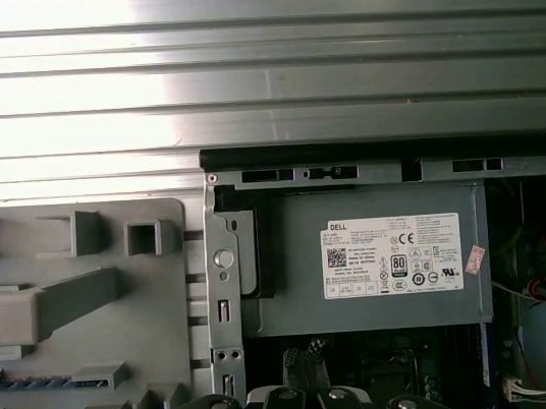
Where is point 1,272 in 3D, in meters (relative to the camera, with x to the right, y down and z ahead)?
(-0.247, 0.062, 0.367)

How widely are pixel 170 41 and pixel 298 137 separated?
0.152 m

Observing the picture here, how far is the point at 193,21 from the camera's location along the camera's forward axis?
1.261ft

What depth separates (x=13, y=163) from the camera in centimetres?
37.8

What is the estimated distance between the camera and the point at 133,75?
38.2 cm

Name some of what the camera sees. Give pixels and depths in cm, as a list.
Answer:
- holder (87, 235): 35.0 cm
- ram (31, 380): 35.8 cm
- power supply (382, 255): 21.9 cm

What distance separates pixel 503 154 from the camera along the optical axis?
0.697ft

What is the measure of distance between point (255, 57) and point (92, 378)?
32.2 cm

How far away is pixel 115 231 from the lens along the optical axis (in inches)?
14.61

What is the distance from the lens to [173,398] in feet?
1.119

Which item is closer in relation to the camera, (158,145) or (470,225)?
(470,225)

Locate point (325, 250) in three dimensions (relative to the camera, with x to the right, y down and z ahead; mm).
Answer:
(29, 25, 219)

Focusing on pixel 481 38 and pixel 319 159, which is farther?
pixel 481 38

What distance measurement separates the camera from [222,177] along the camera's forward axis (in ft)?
0.693

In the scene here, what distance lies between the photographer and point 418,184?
221mm

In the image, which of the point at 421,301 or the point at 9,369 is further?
the point at 9,369

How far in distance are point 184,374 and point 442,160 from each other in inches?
11.45

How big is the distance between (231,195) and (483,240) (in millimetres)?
140
